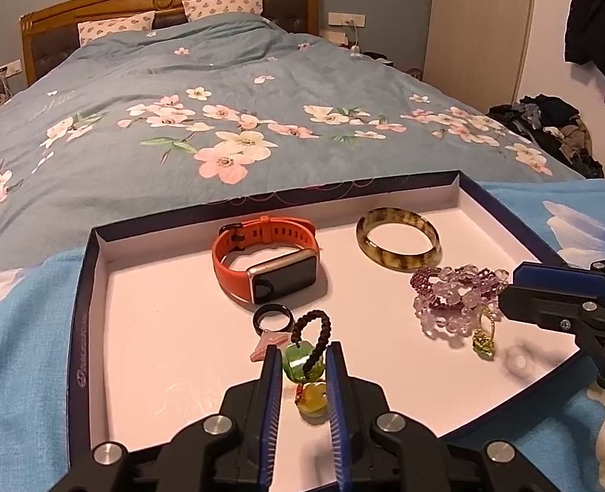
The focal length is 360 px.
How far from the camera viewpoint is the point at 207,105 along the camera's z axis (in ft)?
2.30

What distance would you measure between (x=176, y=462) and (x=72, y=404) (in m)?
0.09

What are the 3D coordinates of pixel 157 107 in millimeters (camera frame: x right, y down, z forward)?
(-281, -274, 631)

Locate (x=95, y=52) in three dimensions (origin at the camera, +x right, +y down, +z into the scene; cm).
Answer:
(-99.5, -95.0, 135.8)

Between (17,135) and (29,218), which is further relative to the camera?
(17,135)

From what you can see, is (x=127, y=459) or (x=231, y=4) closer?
(x=127, y=459)

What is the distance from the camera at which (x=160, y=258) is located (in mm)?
233

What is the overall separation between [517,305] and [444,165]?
1.515 feet

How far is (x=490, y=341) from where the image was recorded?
0.597ft

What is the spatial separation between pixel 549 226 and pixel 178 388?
0.34 meters

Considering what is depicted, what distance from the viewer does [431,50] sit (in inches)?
87.11

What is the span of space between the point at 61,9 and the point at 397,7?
6.942 feet

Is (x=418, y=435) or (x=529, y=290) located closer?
(x=418, y=435)

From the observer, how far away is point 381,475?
6.5cm

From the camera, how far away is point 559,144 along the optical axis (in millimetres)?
1214

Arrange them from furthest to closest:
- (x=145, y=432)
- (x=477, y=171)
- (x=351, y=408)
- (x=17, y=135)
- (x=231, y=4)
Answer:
1. (x=231, y=4)
2. (x=17, y=135)
3. (x=477, y=171)
4. (x=145, y=432)
5. (x=351, y=408)

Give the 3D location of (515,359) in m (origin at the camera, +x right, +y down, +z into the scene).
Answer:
(0.125, 0.065, 0.179)

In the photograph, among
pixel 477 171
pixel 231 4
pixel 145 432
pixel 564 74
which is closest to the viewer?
pixel 145 432

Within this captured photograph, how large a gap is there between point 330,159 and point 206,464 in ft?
1.57

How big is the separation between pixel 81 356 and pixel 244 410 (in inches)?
4.22

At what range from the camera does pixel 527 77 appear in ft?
4.94

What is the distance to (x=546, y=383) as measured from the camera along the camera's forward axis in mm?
154

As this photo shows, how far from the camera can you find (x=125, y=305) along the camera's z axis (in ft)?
0.66
